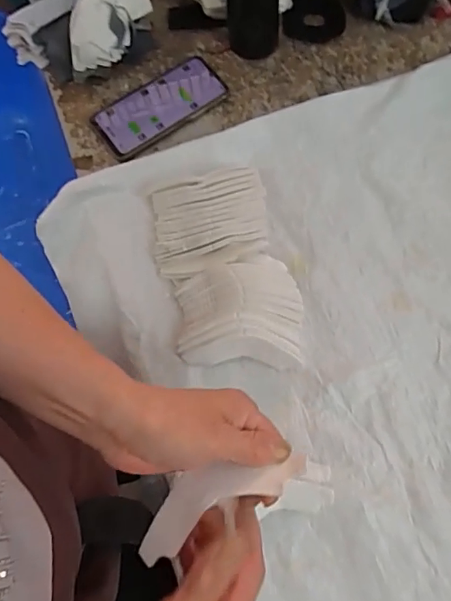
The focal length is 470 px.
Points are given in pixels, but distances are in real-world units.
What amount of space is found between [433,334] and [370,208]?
0.16 meters

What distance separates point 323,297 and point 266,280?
0.07 metres

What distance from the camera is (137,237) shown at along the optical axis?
0.53 metres

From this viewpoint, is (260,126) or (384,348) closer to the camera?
(384,348)

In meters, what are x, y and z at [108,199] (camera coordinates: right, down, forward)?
(-0.132, -0.117, 0.546)

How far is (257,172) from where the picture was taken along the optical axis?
51.8cm

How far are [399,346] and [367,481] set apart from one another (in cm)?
13.5

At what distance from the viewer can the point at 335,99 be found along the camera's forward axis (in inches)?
21.18

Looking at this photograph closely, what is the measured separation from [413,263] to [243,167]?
21.7 centimetres

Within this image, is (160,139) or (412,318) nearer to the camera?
(412,318)

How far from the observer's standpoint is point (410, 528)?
0.43 m

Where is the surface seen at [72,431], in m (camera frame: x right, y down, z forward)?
(-0.091, 0.078, 0.300)

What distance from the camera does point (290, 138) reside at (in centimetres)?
52.7

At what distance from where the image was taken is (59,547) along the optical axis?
28.5 cm

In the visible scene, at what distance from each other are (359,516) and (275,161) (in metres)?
0.38

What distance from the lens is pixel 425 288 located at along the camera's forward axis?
1.600 feet

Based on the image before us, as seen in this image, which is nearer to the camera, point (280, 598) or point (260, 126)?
point (280, 598)

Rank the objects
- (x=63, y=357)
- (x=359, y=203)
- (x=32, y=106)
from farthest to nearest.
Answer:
(x=32, y=106), (x=359, y=203), (x=63, y=357)

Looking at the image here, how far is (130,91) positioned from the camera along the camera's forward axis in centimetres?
58.6

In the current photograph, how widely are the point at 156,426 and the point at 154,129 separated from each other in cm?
39.7

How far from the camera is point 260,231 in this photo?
50.7cm

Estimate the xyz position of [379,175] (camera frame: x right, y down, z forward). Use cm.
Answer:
(18.1, -14.7, 52.6)

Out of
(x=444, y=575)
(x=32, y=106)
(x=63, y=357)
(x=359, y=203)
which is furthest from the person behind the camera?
(x=32, y=106)
